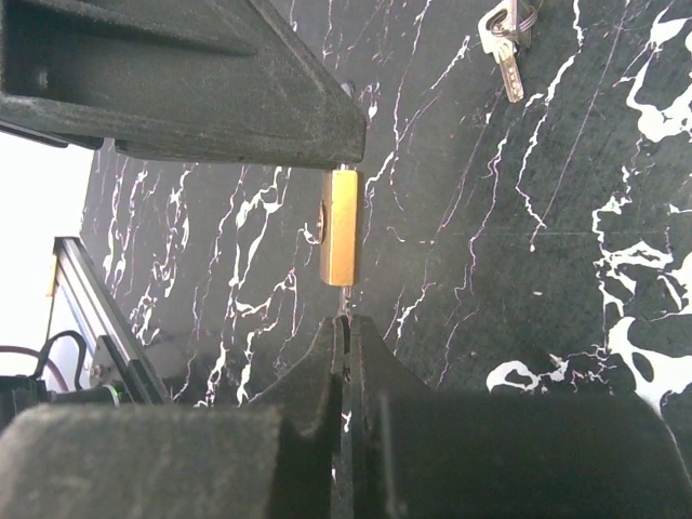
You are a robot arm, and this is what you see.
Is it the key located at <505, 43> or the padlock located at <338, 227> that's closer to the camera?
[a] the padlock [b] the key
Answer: a
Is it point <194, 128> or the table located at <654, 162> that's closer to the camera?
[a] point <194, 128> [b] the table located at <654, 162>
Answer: a
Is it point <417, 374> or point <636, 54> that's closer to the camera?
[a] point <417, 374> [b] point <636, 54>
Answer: b
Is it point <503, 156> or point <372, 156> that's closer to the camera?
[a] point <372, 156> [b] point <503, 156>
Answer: b
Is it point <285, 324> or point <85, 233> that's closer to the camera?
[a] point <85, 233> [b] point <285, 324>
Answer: b
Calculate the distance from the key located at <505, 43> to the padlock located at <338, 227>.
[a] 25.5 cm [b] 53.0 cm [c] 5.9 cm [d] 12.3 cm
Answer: d
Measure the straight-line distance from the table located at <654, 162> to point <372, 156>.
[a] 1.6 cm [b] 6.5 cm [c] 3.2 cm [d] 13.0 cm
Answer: d
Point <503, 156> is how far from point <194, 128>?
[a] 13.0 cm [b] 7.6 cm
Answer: a
